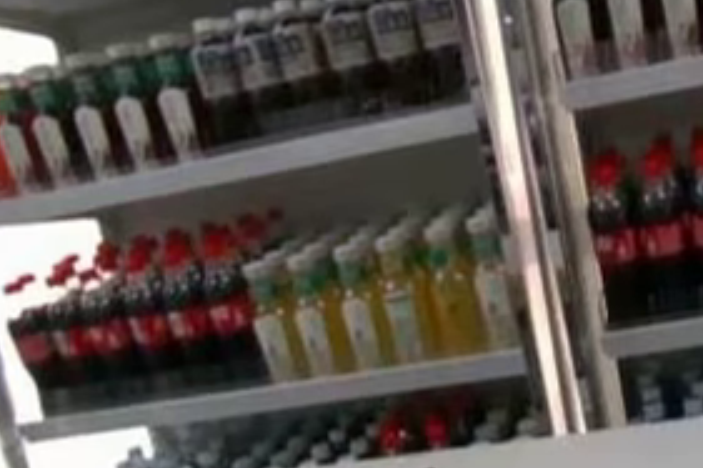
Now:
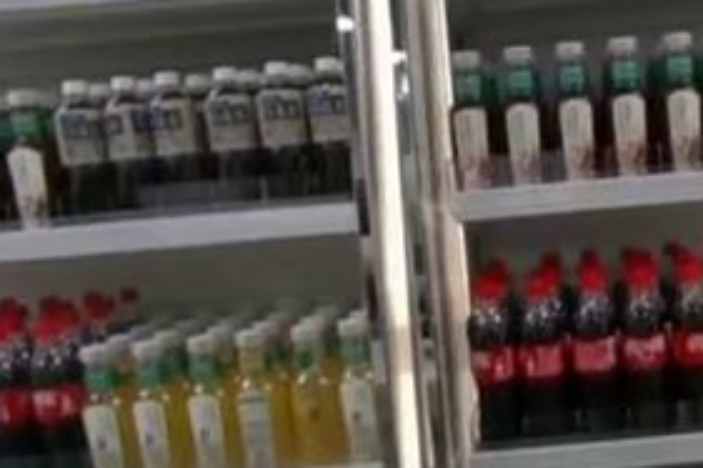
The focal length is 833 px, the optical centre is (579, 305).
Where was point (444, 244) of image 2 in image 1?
[557, 135]
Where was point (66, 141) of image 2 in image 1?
[204, 77]
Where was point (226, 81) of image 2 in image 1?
[337, 0]
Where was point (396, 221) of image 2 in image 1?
[509, 118]
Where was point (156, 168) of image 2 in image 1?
[285, 93]
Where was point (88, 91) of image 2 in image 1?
[216, 27]
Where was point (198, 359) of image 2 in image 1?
[345, 267]
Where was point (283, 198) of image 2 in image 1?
[404, 108]
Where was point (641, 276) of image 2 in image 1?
out of view
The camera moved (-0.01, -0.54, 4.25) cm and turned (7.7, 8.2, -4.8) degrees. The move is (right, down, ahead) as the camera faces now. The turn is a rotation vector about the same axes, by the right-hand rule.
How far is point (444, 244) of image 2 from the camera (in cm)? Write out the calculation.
Same point in image 1: (557, 135)
Lens distortion: small
Corrected for the turn = (557, 135) rotated by (-7.7, -8.2, 4.8) degrees = (448, 242)
Parallax in x = 448 - 444 = 4 px, too small to triangulate
Depth ~ 111.9 cm
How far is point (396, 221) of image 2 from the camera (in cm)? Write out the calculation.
Same point in image 1: (509, 118)
Lens distortion: small
Corrected for the turn = (509, 118) rotated by (-7.7, -8.2, 4.8) degrees = (401, 220)
Parallax in x = 401 - 396 = 5 px, too small to triangulate
Depth ~ 100.5 cm
